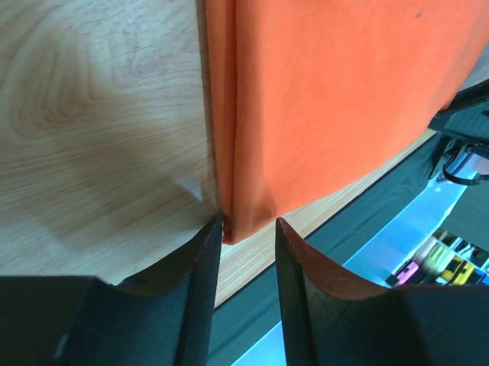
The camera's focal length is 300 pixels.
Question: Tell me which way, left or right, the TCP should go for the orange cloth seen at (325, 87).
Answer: The orange cloth seen at (325, 87)? right.

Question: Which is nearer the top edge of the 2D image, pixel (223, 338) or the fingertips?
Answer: The fingertips are closer to the top edge than pixel (223, 338).

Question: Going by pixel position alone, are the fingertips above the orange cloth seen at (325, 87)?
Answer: No.

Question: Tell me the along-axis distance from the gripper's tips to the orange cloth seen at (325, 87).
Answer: The orange cloth seen at (325, 87) is 0.038 m ahead.

